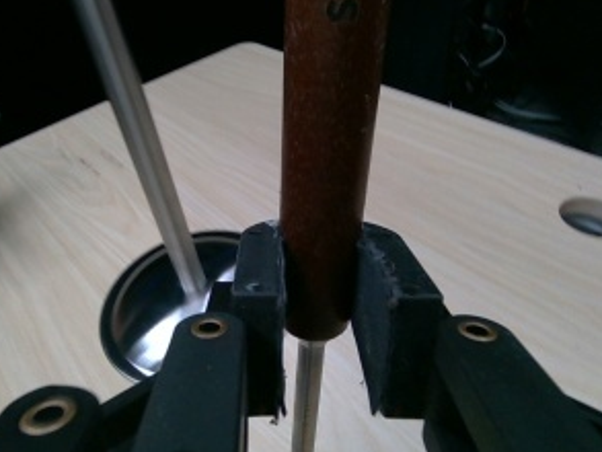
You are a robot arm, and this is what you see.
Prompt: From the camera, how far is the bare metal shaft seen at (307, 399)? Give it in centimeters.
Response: About 12.6 centimetres.

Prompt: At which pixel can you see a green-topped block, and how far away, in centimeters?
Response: I can't answer that: there isn't a green-topped block in the photo.

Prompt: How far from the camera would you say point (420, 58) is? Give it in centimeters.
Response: It's roughly 143.2 centimetres from the lens.

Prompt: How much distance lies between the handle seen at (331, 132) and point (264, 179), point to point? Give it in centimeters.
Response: I'd say 36.4 centimetres.

